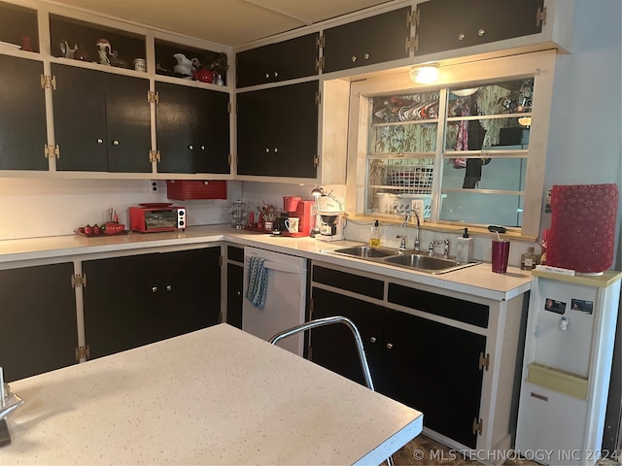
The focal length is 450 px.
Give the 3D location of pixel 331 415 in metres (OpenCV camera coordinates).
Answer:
(0.05, 0.43, 1.06)

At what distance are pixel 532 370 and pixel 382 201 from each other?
1.53 meters

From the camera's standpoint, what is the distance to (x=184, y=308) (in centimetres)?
335

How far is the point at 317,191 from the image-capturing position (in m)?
3.38

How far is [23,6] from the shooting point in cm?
276

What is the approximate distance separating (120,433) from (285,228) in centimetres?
252

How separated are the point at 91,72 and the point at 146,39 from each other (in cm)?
50

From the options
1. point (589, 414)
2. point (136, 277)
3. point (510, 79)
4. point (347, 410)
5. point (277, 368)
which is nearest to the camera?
point (347, 410)

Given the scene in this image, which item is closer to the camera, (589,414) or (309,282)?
(589,414)

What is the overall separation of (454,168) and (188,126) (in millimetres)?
2045

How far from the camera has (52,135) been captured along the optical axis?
289 centimetres

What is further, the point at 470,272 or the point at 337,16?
the point at 337,16

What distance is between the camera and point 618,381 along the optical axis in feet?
7.30

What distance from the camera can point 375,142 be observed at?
329 cm

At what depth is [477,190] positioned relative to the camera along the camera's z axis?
2744mm

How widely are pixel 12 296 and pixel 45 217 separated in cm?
81

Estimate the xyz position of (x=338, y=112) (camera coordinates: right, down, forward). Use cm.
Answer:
(20, -87, 323)

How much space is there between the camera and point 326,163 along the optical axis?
3.18 metres

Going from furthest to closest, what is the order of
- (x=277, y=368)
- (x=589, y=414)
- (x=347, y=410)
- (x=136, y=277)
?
(x=136, y=277) → (x=589, y=414) → (x=277, y=368) → (x=347, y=410)

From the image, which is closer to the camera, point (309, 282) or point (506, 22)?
point (506, 22)

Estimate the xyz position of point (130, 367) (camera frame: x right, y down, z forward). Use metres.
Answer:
(-0.52, 0.39, 1.28)

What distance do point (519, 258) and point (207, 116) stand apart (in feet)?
8.37

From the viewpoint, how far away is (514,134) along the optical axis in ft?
8.45
